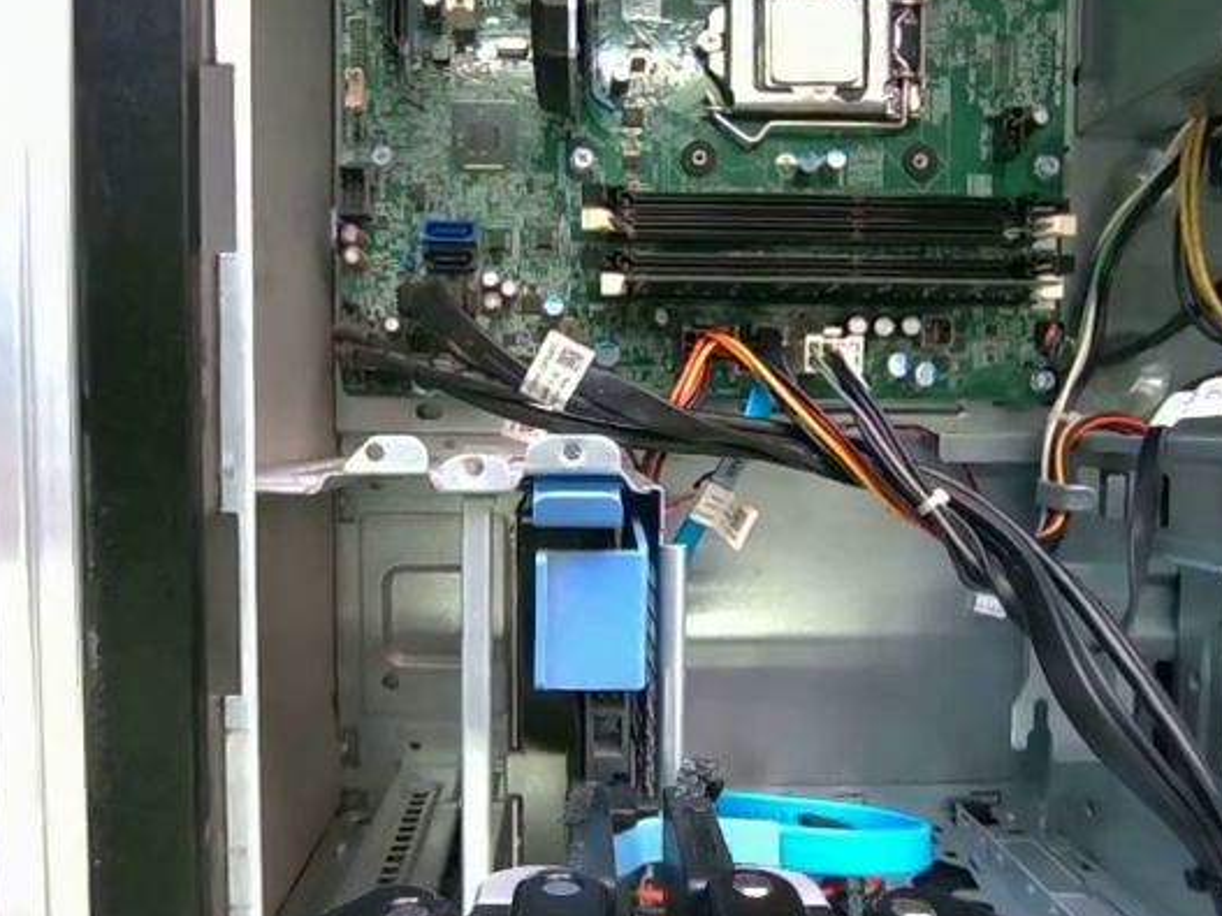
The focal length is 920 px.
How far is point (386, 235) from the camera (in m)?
0.305
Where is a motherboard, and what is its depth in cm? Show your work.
Position in the image: (648, 119)
Edge pixels: (337, 149), (1063, 149)
Span in the image = 1063 − 337 = 726 px
Physical span ≈ 24.7 cm
Distance = focal length × physical span ÷ span in the image = 920 × 24.7 ÷ 726 = 31.3 cm
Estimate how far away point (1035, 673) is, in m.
0.273
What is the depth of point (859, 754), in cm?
33.7
